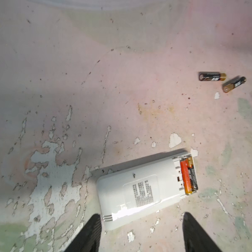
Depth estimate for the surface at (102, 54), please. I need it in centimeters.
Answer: 18.0 centimeters
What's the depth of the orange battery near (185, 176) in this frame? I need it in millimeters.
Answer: 172 millimeters
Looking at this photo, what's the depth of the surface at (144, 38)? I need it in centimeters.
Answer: 19.4 centimeters
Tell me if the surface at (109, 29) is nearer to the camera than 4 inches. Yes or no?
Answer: no
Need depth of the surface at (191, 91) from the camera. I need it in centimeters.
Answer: 20.2 centimeters
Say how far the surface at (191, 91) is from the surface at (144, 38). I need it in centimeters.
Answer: 9.2 centimeters
